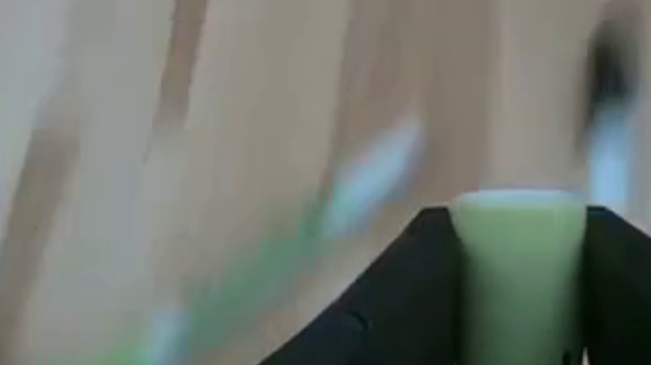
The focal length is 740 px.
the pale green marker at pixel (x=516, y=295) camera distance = 9 cm
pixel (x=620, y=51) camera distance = 21 cm
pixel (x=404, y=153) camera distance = 21 cm
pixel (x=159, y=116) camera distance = 22 cm
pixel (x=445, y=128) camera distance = 21 cm
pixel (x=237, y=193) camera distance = 21 cm
